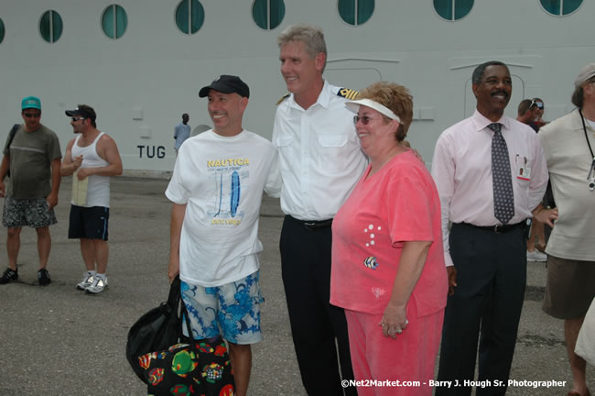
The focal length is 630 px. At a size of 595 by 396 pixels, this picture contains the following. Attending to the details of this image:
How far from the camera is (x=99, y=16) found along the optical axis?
74.4 feet

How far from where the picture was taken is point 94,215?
6.57m

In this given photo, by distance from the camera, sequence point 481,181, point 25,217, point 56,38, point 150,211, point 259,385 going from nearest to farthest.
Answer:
point 481,181
point 259,385
point 25,217
point 150,211
point 56,38

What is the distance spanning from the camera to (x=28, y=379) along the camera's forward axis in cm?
432

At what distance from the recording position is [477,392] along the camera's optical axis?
368cm

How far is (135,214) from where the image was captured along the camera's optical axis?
12367 mm

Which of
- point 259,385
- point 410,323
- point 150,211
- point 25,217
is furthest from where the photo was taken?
point 150,211

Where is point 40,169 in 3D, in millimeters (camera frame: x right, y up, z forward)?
(-2853, 320, 6973)

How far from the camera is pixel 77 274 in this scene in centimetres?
748

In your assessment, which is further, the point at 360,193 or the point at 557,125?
the point at 557,125

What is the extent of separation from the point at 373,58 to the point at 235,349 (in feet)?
50.9

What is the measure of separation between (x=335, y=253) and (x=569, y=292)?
185 centimetres

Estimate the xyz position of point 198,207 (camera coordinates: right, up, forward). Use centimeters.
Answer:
(-57, -6, 363)

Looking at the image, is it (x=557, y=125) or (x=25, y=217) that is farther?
(x=25, y=217)

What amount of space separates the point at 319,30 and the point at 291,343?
2.62 metres

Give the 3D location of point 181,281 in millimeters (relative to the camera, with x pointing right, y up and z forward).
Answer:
(-680, -492, 3688)

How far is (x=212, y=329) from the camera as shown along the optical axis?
11.9ft

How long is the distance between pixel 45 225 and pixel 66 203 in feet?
24.2

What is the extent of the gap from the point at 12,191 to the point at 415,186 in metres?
5.66

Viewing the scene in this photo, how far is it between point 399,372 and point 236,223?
1350 mm

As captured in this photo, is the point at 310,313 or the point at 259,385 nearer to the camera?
the point at 310,313

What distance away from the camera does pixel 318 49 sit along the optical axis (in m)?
3.59

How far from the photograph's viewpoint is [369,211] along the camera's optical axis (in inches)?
107
